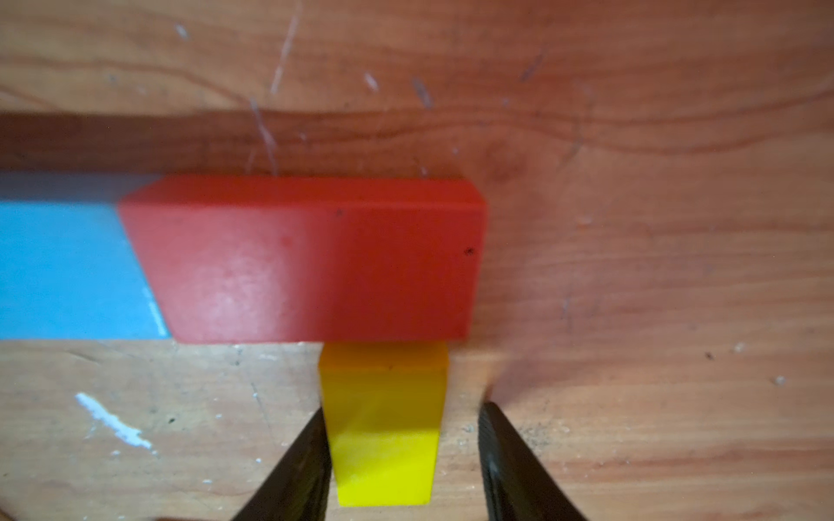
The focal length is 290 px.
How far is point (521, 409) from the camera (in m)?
0.100
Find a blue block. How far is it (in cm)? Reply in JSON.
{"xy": [67, 271], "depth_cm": 5.2}
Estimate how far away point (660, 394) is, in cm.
10.0
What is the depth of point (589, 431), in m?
0.108
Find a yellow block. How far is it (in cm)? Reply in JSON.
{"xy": [384, 433], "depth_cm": 7.6}
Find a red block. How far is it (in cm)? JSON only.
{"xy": [316, 261], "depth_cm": 5.3}
